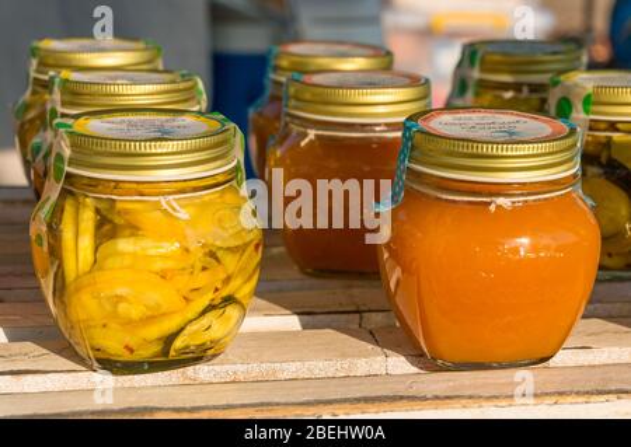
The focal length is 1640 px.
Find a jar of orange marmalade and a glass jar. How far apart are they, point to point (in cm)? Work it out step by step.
Jar of orange marmalade: pixel (488, 237), depth ≈ 66.4 cm
Glass jar: pixel (146, 238), depth ≈ 65.2 cm
Difference in the image plane ≈ 13.8 cm
Depth difference = 66.4 - 65.2 = 1.2 cm
Total distance = √(difference in the image plane² + depth difference²) = √(13.8² + 1.2²) = 13.9 cm
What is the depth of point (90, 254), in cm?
65.6
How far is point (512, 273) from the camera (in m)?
0.67
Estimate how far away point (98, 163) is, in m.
0.65
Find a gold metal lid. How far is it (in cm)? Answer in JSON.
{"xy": [149, 145], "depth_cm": 65.2}
